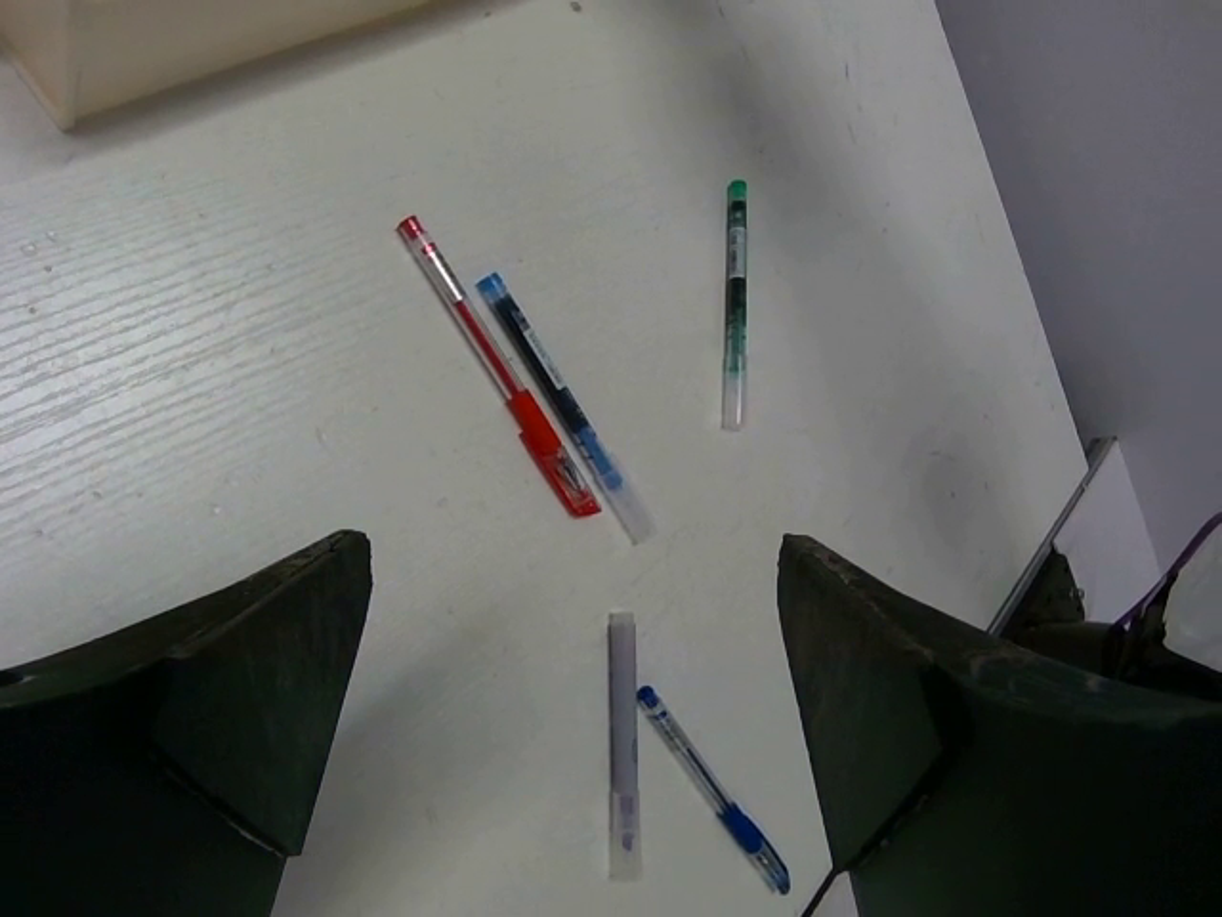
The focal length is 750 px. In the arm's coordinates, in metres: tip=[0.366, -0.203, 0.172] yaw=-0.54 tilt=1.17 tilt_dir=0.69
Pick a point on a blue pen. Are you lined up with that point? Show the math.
Blue pen: pixel (625, 505)
Where the gripper would land, going straight down: (319, 567)
Gap right in the image ≈ 0.141 m
Gap up in the image ≈ 0.032 m
Image right, in the arm's axes = (cos(yaw), sin(yaw)) = (cos(-0.54), sin(-0.54)) = (0.858, -0.514)
Image up, in the arm's axes = (-sin(yaw), cos(yaw)) = (0.514, 0.858)
Move = gap right × image right + gap up × image up = 0.141 × (0.858, -0.514) + 0.032 × (0.514, 0.858) = (0.137, -0.045) m
New position = tip + move = (0.366, -0.203) + (0.137, -0.045) = (0.503, -0.248) m
Length of the move = √(0.137² + (-0.045)²) = 0.144 m
Lined up (within 0.02 m)? 0.144 ≥ 0.02, so no
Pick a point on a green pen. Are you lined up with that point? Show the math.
Green pen: pixel (736, 211)
Where the gripper would land, going straight down: (319, 567)
Gap right in the image ≈ 0.212 m
Gap up in the image ≈ 0.202 m
Image right, in the arm's axes = (cos(yaw), sin(yaw)) = (cos(-0.54), sin(-0.54)) = (0.858, -0.514)
Image up, in the arm's axes = (-sin(yaw), cos(yaw)) = (0.514, 0.858)
Move = gap right × image right + gap up × image up = 0.212 × (0.858, -0.514) + 0.202 × (0.514, 0.858) = (0.286, 0.064) m
New position = tip + move = (0.366, -0.203) + (0.286, 0.064) = (0.652, -0.139) m
Length of the move = √(0.286² + 0.064²) = 0.293 m
Lined up (within 0.02 m)? 0.293 ≥ 0.02, so no
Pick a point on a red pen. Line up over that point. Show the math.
Red pen: pixel (541, 440)
Where the gripper would land, going straight down: (319, 567)
Gap right in the image ≈ 0.089 m
Gap up in the image ≈ 0.057 m
Image right, in the arm's axes = (cos(yaw), sin(yaw)) = (cos(-0.54), sin(-0.54)) = (0.858, -0.514)
Image up, in the arm's axes = (-sin(yaw), cos(yaw)) = (0.514, 0.858)
Move = gap right × image right + gap up × image up = 0.089 × (0.858, -0.514) + 0.057 × (0.514, 0.858) = (0.106, 0.003) m
New position = tip + move = (0.366, -0.203) + (0.106, 0.003) = (0.472, -0.200) m
Length of the move = √(0.106² + 0.003²) = 0.106 m
Lined up already (within 0.02 m)? 0.106 ≥ 0.02, so no
